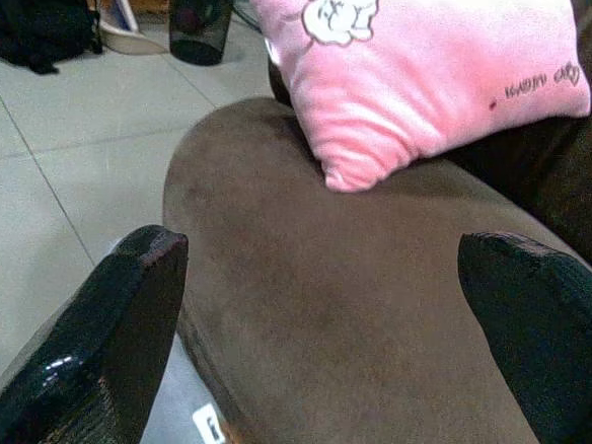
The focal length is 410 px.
Give me the range from the camera to the spot at pixel (26, 255).
Answer:
757 mm
Is the spot at pixel (519, 32) more than 200 mm from where the picture was taken?
Answer:
yes
Depth estimate for the spot at pixel (494, 213), please.
Answer:
537 mm
Along the viewing direction, how far away is the spot at pixel (84, 244)?
Answer:
805 mm
Please tell me the depth of the spot at pixel (343, 197) as seen from the camera.
Answer:
437 mm
What's the distance from my viewpoint to the spot at pixel (440, 72)?
Answer:
429 mm
Say how far the spot at pixel (440, 72) is from the spot at pixel (84, 244).
Answer:
710 mm
Please tell me the depth of the spot at pixel (460, 195) as seen from the camera.
Answer:
540 mm
